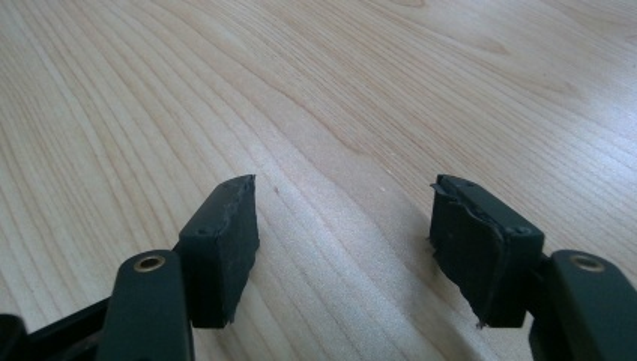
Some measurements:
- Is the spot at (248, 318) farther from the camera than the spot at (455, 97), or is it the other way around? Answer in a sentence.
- The spot at (455, 97) is the more distant one.
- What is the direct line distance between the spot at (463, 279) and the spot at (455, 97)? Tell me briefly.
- Straight line: 9.0 cm.
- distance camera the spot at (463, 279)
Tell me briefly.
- Around 7.8 cm.
